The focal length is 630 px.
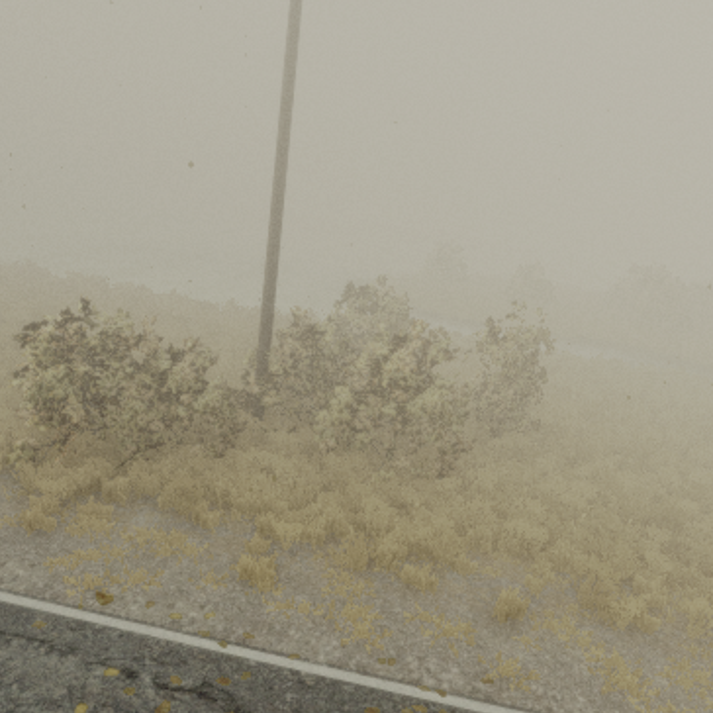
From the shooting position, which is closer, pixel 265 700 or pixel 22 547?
pixel 265 700

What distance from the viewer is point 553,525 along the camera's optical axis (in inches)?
408

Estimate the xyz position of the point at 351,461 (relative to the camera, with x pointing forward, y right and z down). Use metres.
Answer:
(11.91, -0.09, 2.07)

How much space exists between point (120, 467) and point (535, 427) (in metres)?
9.20

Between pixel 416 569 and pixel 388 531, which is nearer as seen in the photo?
pixel 416 569

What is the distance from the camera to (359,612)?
7881 millimetres

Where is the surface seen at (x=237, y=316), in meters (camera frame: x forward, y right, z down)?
(24.52, -4.49, -1.36)

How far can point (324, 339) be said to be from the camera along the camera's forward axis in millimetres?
13362

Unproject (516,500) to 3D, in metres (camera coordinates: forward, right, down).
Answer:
(10.95, 2.88, 2.62)

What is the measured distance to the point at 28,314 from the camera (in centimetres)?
2121

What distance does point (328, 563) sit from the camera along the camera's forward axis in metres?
8.84

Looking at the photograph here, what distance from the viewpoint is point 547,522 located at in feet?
34.0

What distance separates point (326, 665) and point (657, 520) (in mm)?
7299

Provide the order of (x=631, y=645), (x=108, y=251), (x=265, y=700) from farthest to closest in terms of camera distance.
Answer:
(x=108, y=251) > (x=631, y=645) > (x=265, y=700)

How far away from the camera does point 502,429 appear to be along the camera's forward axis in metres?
14.4

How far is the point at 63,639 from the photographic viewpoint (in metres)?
6.68

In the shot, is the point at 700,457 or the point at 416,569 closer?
the point at 416,569

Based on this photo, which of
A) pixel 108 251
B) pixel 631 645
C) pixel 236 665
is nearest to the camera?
pixel 236 665

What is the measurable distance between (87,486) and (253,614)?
4.16 meters

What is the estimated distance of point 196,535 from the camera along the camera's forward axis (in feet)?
30.9
